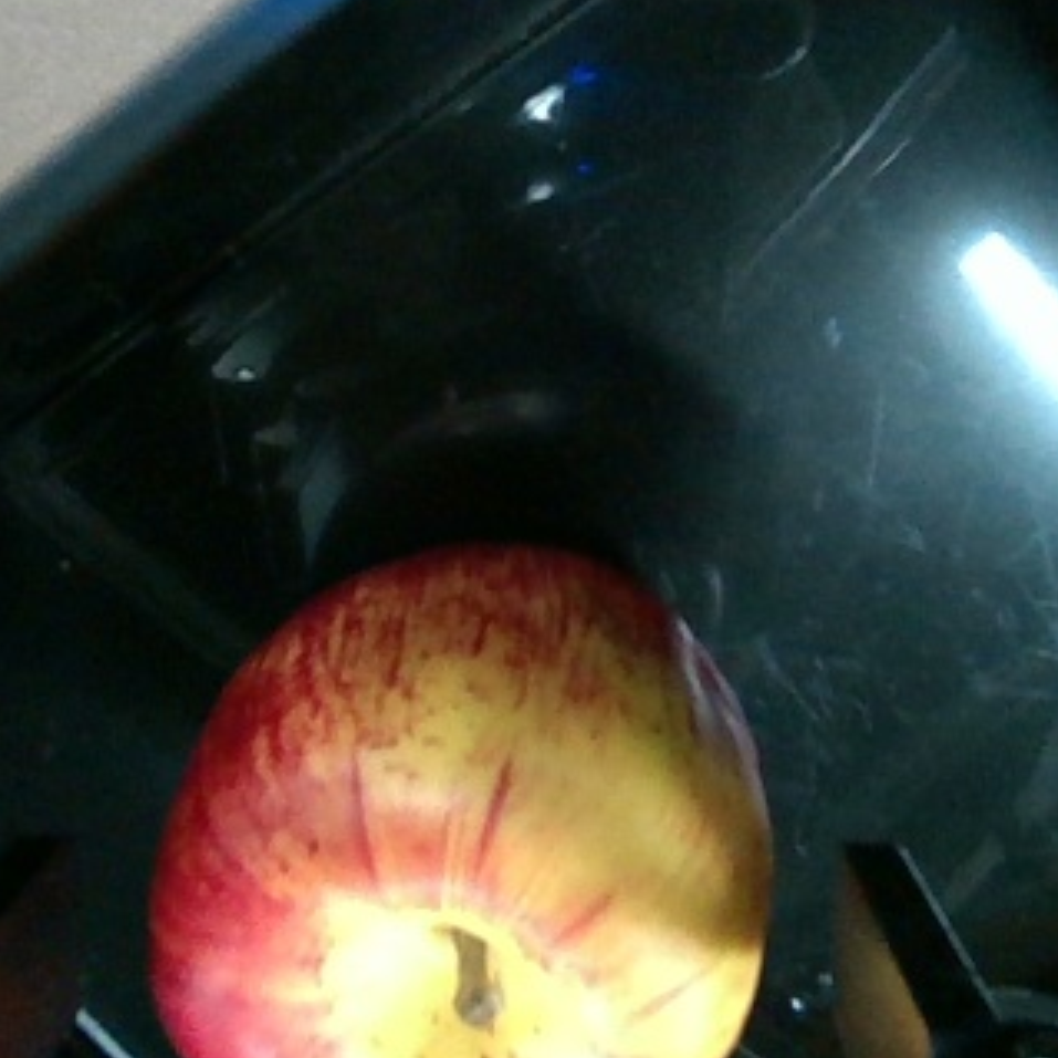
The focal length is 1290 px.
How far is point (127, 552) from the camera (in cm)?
19.5
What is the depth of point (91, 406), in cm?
18.8
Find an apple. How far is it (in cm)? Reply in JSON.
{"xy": [462, 880], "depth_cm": 13.3}
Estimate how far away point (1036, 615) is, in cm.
19.2
